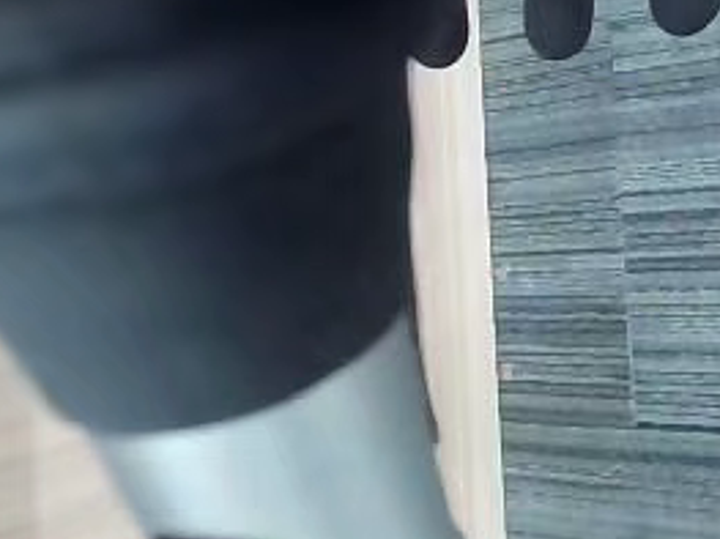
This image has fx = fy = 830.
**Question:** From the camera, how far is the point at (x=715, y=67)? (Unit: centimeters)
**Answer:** Around 57.2cm.

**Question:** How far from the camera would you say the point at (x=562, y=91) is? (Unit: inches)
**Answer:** Around 25.4in.

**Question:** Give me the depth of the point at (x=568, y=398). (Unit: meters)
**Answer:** Around 0.662m.

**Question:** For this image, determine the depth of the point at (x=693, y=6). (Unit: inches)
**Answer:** Around 6.5in.

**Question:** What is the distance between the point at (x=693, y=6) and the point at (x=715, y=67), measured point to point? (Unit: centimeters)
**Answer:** Around 45.6cm.

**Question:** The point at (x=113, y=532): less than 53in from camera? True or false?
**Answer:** True.

